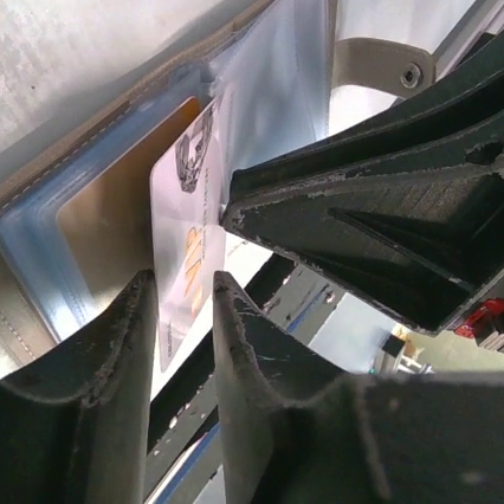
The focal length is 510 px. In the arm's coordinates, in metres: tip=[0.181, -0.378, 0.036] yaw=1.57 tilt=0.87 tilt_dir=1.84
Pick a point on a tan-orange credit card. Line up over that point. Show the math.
Tan-orange credit card: pixel (103, 219)
Where the gripper would land: (134, 251)
Error right in the picture: about -0.010 m
Error up in the picture: about 0.019 m
Picture right, in the arm's axes = (cos(yaw), sin(yaw)) = (cos(1.57), sin(1.57)) = (0.001, 1.000)
Picture up, in the arm's axes = (-sin(yaw), cos(yaw)) = (-1.000, 0.001)
Move = error right * picture right + error up * picture up = -0.010 * (0.001, 1.000) + 0.019 * (-1.000, 0.001) = (-0.019, -0.010) m
New position = tip + move = (0.181, -0.378) + (-0.019, -0.010) = (0.162, -0.388) m
Distance to move = sqrt((-0.019)^2 + (-0.010)^2) = 0.021 m
Already lined up (within 0.02 m)? 0.021 >= 0.02, so no
